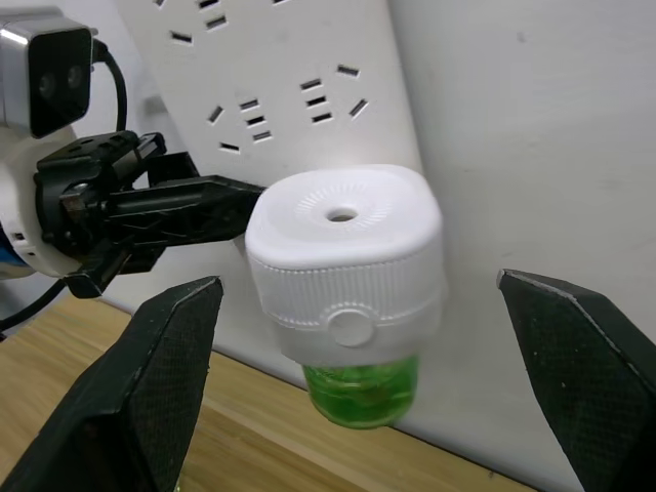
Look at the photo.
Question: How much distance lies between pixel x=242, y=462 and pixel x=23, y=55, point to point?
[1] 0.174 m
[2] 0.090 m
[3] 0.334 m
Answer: [3] 0.334 m

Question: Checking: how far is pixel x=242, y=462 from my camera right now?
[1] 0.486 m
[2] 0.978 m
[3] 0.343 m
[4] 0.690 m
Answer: [3] 0.343 m

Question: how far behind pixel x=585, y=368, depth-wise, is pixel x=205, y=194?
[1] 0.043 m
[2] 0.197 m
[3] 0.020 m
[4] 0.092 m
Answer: [4] 0.092 m

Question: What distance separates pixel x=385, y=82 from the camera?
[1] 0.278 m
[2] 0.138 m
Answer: [2] 0.138 m

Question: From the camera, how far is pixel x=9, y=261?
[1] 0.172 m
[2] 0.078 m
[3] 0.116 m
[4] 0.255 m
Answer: [1] 0.172 m

